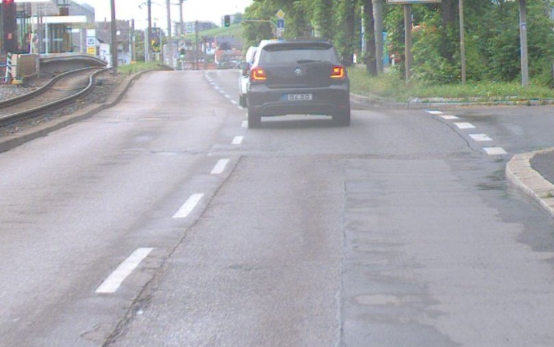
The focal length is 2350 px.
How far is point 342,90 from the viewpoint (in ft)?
120

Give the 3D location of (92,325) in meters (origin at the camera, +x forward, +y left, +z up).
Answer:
(13.17, 1.03, -0.84)

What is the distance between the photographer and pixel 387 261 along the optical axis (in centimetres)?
1682

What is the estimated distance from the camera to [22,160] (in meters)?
29.5

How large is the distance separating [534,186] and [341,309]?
10495 mm

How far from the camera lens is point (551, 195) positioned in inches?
870

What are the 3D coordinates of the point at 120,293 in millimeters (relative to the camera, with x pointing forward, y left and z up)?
(14722, 972, -736)

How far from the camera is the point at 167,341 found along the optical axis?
481 inches

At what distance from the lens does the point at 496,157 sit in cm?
2935

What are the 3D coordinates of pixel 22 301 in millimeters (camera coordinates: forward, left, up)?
(14474, 1553, -775)

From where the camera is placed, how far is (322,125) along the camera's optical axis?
1448 inches

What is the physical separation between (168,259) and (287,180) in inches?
348

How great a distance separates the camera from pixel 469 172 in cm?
2668

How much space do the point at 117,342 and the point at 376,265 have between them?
438cm

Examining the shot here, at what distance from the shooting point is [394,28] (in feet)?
251
